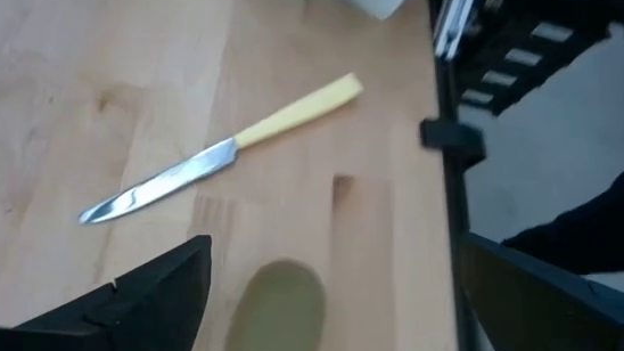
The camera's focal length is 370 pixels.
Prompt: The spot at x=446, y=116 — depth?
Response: 32 centimetres

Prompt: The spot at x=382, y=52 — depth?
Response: 33 centimetres

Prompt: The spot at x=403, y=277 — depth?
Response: 25 centimetres

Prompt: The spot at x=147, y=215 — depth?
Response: 23 centimetres

